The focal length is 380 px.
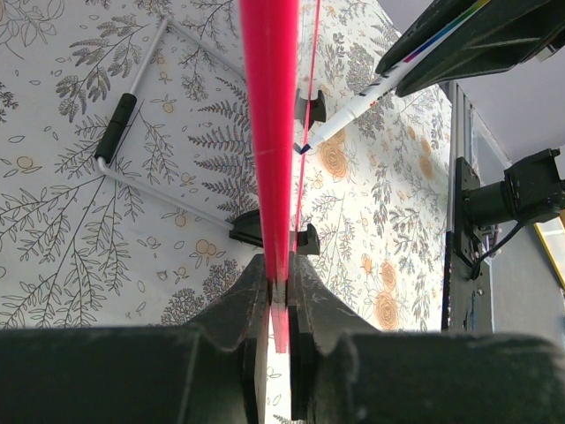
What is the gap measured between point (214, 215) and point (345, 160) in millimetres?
195

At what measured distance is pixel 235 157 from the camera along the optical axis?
31.8 centimetres

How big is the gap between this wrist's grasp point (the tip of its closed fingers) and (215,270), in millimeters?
136

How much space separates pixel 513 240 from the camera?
0.729 m

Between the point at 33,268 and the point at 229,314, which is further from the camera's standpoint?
the point at 33,268

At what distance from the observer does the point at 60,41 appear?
0.811 ft

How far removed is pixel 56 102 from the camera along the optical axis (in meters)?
0.234

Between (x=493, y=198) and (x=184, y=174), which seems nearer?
(x=184, y=174)

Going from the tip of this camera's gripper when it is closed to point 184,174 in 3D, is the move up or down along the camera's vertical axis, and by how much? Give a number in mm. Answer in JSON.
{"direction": "up", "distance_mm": 48}

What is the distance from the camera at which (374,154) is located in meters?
0.473

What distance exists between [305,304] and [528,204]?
1.761 feet

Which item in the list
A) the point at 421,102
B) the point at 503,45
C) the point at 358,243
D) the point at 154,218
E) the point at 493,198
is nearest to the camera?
the point at 503,45

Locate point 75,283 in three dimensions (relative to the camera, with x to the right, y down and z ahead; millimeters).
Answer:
(-116, 40, 212)

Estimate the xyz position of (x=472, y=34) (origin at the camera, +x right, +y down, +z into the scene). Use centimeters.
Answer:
(9.0, -8.4, 17.7)

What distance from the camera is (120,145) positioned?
25.4cm

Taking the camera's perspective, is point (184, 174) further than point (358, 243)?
No

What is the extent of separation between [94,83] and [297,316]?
0.240 m

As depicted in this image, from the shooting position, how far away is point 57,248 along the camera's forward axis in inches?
8.35

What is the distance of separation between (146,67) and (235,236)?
14.3cm

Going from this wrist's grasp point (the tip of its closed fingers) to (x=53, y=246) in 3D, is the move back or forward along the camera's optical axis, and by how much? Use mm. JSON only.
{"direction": "forward", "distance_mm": 62}

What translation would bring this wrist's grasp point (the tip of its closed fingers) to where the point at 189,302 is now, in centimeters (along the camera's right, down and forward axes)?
(-6.3, 4.0, 10.5)

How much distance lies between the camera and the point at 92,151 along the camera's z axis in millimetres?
241

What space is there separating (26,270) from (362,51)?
19.17 inches

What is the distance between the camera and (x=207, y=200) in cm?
28.7

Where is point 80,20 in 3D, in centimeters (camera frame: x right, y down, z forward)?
(-13.8, -13.1, 26.1)

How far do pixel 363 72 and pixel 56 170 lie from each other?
41.4cm

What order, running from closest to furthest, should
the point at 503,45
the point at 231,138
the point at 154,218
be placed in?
the point at 503,45, the point at 154,218, the point at 231,138
